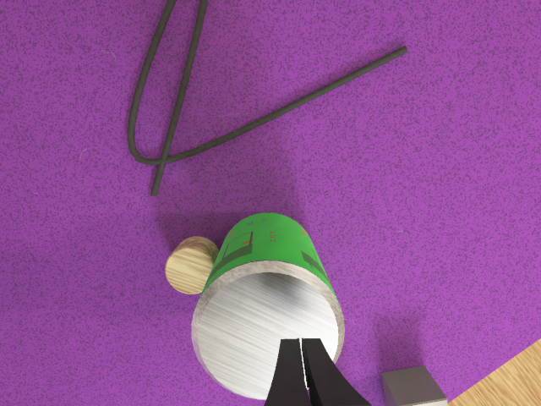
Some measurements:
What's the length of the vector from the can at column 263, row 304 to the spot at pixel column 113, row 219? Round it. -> 16 cm
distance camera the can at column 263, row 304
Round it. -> Approximately 15 cm.
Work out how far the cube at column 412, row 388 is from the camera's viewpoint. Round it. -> 26 cm.
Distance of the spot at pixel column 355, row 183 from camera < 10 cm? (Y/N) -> N
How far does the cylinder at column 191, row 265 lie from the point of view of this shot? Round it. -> Roughly 23 cm.
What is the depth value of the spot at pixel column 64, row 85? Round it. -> Depth: 23 cm.
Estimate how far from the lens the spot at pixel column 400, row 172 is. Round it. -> Roughly 25 cm.
